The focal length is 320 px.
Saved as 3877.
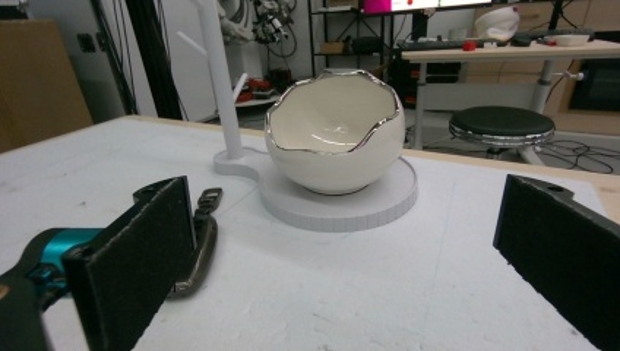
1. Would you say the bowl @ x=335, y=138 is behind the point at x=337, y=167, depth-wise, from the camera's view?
Yes
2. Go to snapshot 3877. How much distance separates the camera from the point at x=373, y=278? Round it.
Around 23 cm
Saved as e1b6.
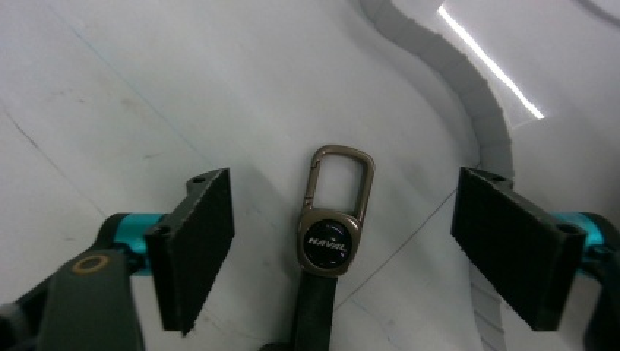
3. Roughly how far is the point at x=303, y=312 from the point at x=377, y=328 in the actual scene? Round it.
Around 4 cm
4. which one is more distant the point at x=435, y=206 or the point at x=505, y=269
The point at x=435, y=206
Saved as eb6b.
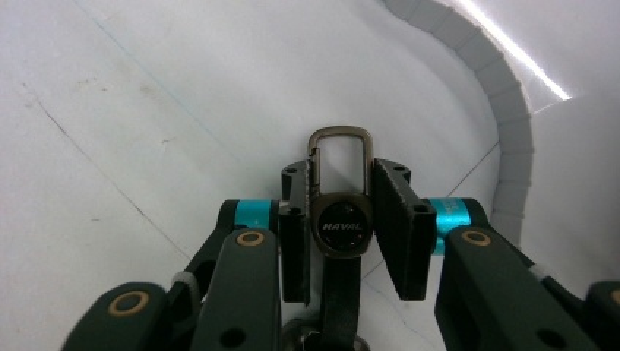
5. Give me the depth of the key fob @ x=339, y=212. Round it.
Around 9 cm
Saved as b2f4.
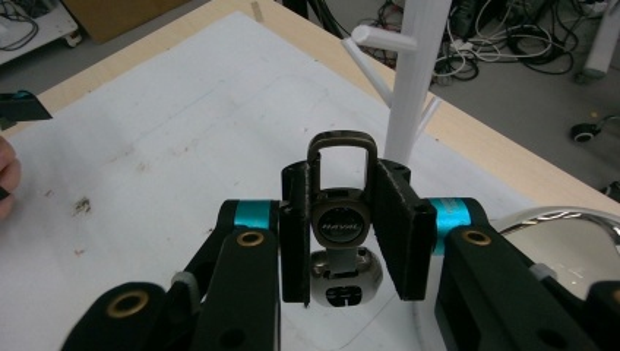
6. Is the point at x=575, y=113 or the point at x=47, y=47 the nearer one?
The point at x=575, y=113
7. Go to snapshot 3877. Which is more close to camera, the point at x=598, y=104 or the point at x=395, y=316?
The point at x=395, y=316
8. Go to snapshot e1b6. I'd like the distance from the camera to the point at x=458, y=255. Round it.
Around 11 cm
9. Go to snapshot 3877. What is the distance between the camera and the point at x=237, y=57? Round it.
Around 295 cm
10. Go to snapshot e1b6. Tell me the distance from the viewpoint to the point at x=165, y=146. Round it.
Around 11 cm
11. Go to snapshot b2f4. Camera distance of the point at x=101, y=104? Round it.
Around 43 cm
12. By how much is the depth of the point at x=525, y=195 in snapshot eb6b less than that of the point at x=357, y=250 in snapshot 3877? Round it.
15 cm
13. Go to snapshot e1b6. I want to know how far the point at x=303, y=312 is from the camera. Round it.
Around 9 cm
